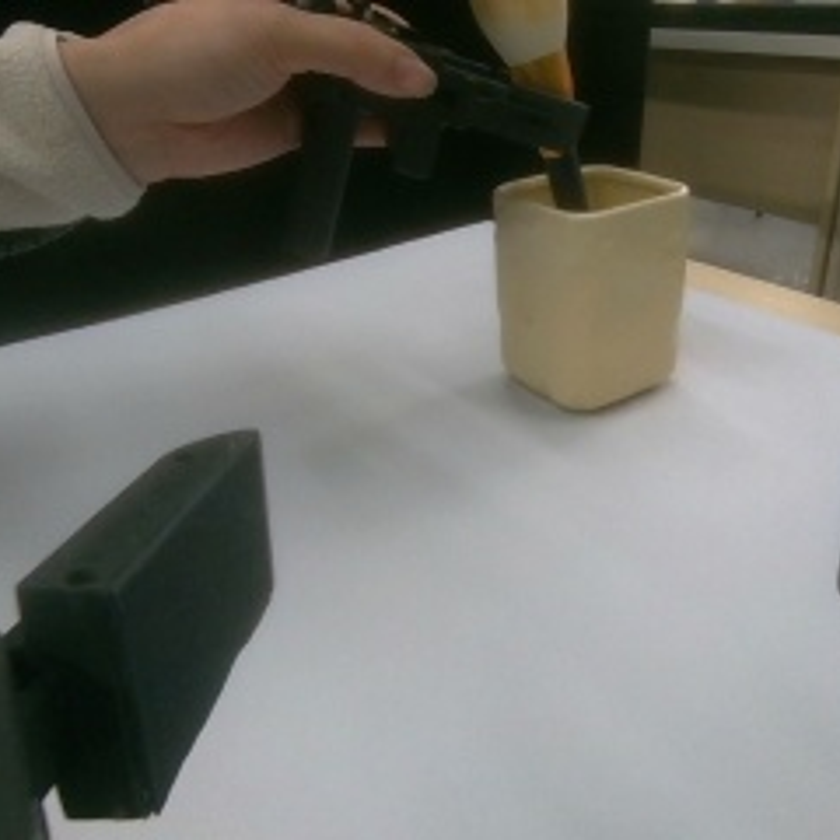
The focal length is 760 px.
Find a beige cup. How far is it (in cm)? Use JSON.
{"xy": [593, 267], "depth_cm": 36.5}
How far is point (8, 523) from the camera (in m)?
0.347
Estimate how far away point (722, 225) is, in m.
2.689
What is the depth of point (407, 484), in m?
0.362
